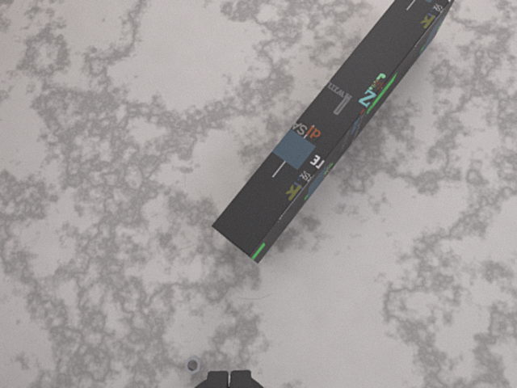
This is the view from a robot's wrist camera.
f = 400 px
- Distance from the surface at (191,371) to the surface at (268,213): 11.5 centimetres
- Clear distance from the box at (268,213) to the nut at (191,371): 7.0 centimetres
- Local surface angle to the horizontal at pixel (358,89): 0°
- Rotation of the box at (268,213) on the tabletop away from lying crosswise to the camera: 51°
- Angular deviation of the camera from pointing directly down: 15°
